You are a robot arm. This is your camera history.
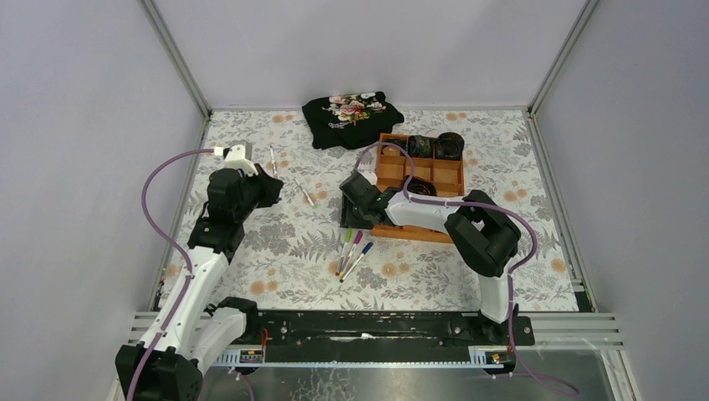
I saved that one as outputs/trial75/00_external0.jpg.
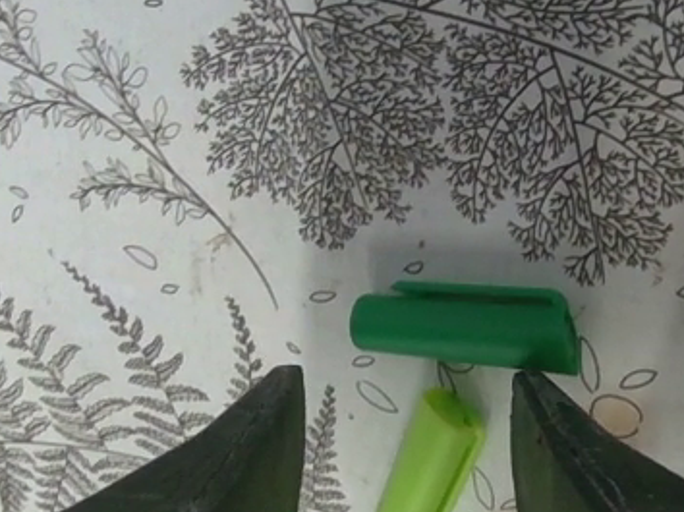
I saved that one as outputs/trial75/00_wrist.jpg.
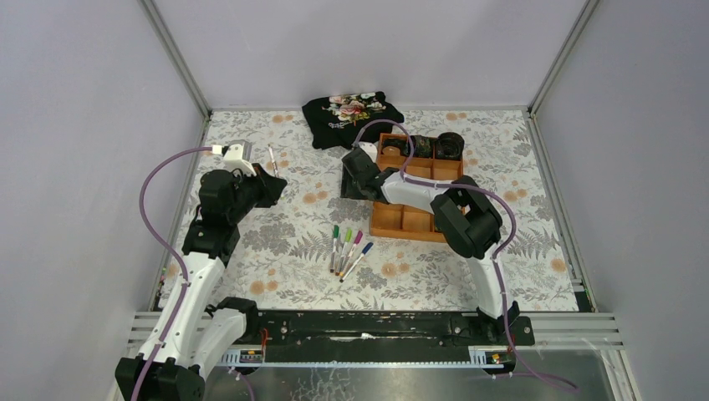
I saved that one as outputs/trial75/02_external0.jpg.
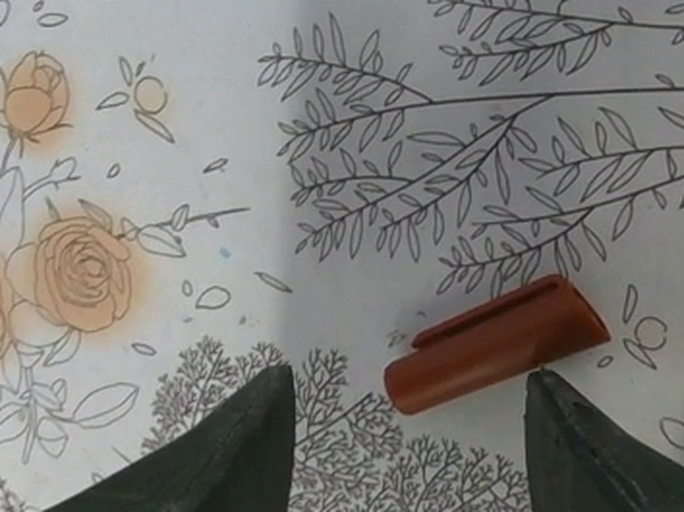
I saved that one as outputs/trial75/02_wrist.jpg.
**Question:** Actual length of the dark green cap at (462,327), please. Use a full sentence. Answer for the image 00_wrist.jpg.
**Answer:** A ruler laid along the dark green cap at (462,327) would read about 4.2 cm.

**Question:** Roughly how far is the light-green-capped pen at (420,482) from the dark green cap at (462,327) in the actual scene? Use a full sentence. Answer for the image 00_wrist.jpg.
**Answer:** A string stretched from the light-green-capped pen at (420,482) to the dark green cap at (462,327) would measure 3.5 cm.

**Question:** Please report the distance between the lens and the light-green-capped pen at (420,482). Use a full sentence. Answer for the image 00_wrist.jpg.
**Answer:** The camera is separated from the light-green-capped pen at (420,482) by 16.3 cm.

